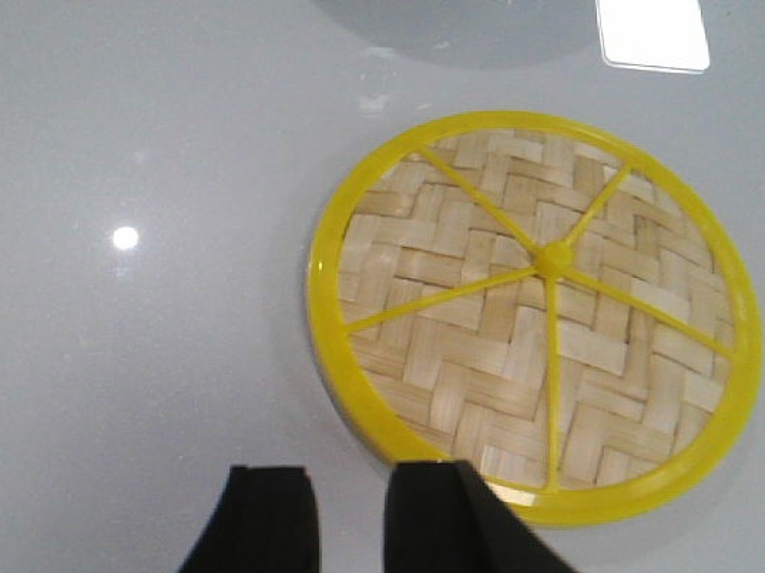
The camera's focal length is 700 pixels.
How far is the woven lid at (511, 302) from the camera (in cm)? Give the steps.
True size ≈ 21.7 cm
Opposite edges: (322, 222), (751, 403)
Size in pixels = sqrt((751 - 322)^2 + (403 - 222)^2) = 466 px
Distance from the camera = focal length * true size / size in pixels = 700 * 21.7 / 466 = 32.6 cm
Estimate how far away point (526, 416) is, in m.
0.30
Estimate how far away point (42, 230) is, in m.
0.36
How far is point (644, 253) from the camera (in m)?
0.34
